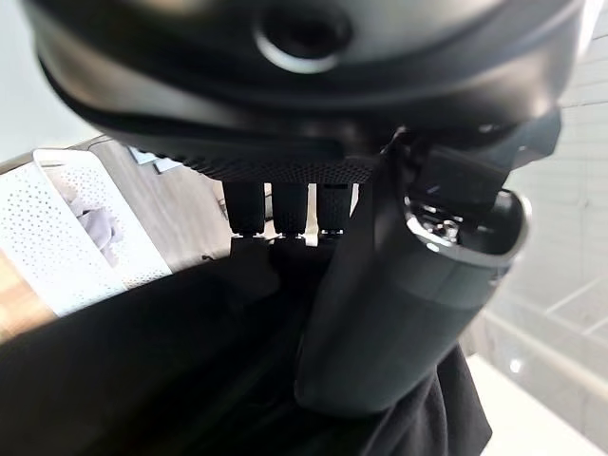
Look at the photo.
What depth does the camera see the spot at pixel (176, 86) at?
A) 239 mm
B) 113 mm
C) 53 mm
C

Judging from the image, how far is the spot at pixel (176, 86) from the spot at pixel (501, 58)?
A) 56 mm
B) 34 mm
A

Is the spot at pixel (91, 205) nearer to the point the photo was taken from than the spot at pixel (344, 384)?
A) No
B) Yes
A

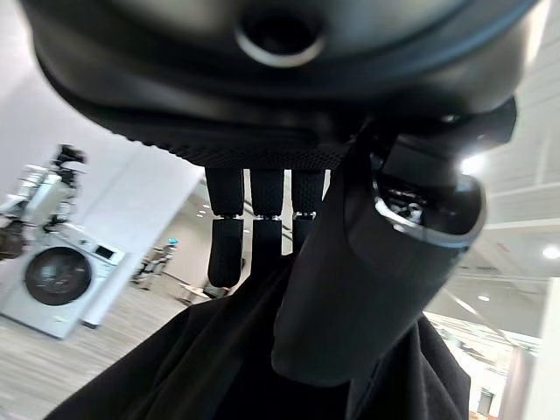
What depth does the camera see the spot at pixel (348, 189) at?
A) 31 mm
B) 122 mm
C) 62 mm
C

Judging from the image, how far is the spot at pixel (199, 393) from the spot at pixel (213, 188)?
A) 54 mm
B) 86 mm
B

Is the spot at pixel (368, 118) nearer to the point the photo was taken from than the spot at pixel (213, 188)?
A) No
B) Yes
B

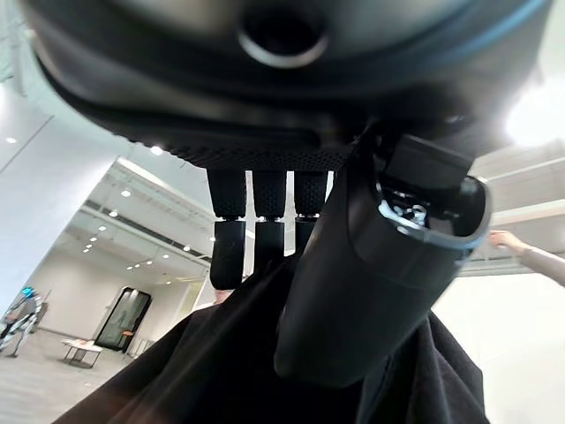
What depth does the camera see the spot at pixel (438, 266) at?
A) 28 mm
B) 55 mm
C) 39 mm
B

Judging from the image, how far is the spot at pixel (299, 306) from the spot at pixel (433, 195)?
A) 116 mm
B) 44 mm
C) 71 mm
B

